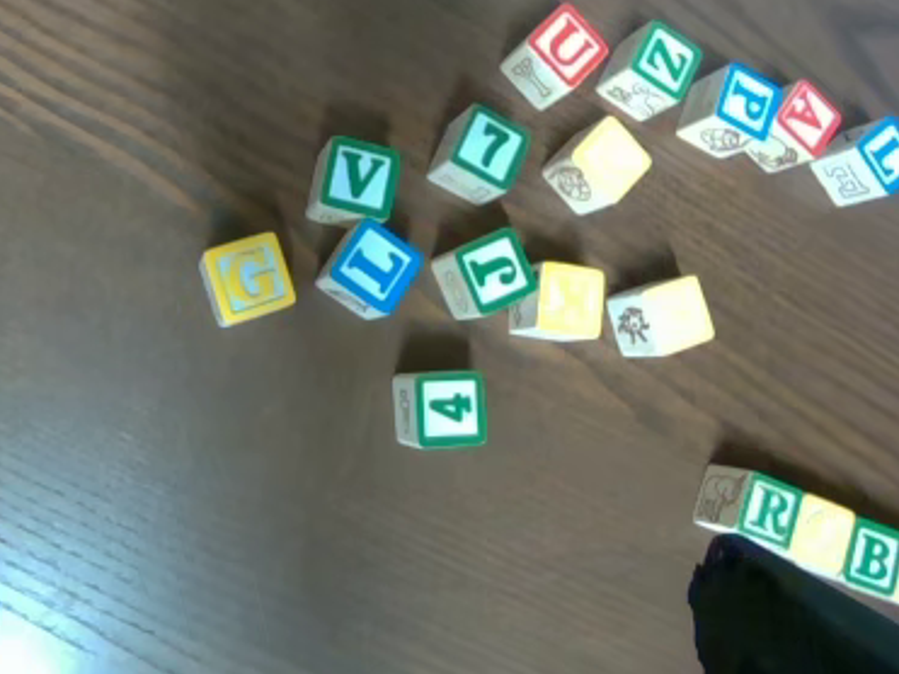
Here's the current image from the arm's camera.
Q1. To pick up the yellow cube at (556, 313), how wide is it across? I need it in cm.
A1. 3.4 cm

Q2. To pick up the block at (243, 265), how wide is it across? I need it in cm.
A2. 3.2 cm

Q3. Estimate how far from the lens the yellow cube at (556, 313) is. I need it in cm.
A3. 33.9 cm

